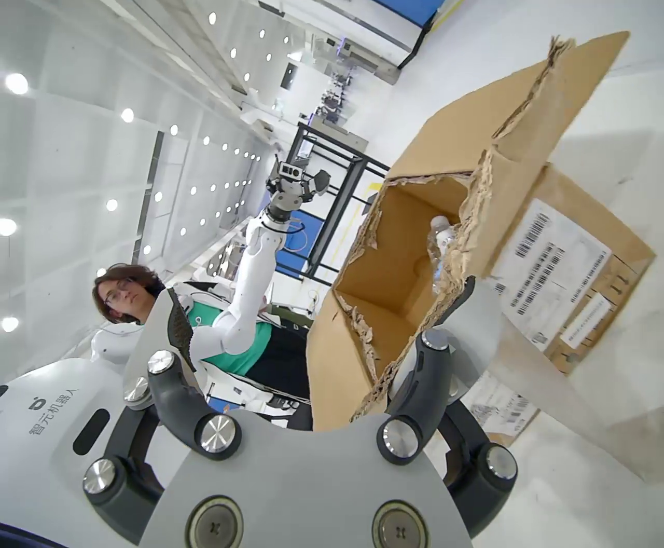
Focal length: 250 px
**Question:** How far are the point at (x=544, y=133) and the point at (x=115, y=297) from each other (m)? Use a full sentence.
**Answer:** The direct distance between the point at (x=544, y=133) and the point at (x=115, y=297) works out to 1.243 m.

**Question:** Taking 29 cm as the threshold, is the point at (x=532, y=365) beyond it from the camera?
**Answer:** No

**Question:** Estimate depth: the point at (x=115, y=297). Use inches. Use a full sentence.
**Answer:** From the viewpoint of this photo, the point at (x=115, y=297) is 37.4 in away.

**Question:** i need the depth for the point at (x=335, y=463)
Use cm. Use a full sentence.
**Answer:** From the viewpoint of this photo, the point at (x=335, y=463) is 5.3 cm away.

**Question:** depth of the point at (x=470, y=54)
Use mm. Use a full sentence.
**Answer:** From the lens, the point at (x=470, y=54) is about 1992 mm away.

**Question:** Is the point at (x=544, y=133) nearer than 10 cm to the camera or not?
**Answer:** No

